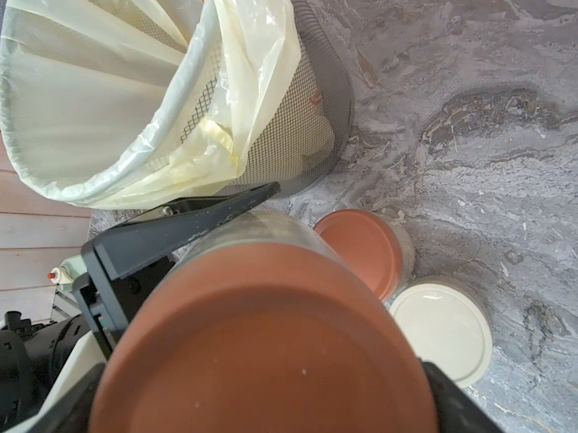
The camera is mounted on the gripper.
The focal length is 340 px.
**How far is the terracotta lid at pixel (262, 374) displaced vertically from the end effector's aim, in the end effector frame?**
up 0.9 inches

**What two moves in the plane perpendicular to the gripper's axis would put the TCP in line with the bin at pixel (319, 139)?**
right 2.3 inches and down 1.3 inches

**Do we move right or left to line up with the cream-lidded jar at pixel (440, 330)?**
right

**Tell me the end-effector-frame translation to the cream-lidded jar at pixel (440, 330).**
right 5.7 inches, down 5.3 inches and forward 5.6 inches

